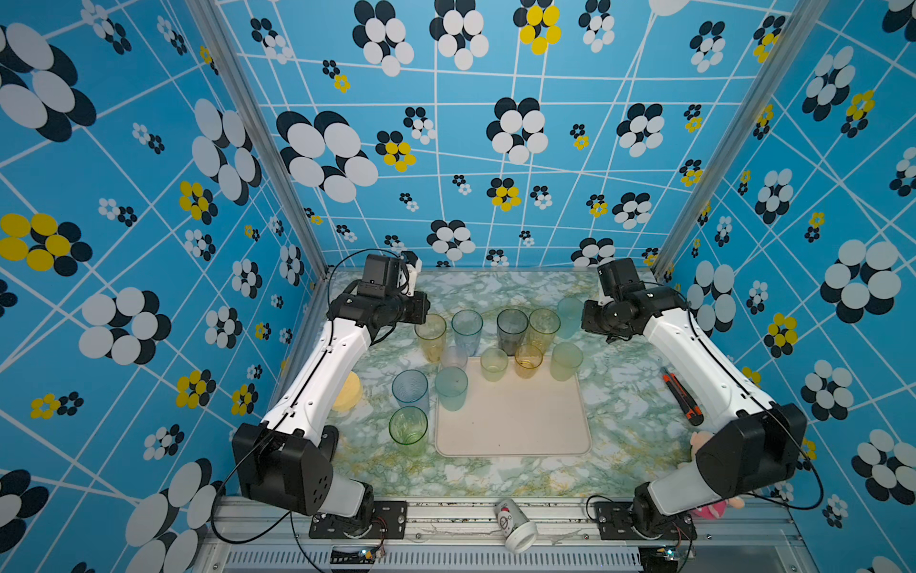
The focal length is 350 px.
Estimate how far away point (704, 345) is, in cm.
50.2
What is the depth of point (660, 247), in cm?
119.1
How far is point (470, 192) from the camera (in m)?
1.05
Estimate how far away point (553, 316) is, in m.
0.94
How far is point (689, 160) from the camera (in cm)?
95.9
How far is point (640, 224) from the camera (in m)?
1.13
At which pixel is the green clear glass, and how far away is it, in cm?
(411, 443), 72.5 cm
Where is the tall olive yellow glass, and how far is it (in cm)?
(542, 333), 90.2 cm
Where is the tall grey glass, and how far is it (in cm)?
(512, 323), 98.3 cm
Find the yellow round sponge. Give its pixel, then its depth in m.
(348, 394), 0.914 m
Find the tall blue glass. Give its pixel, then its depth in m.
(465, 322), 0.972 m
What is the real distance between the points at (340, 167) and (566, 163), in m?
0.63
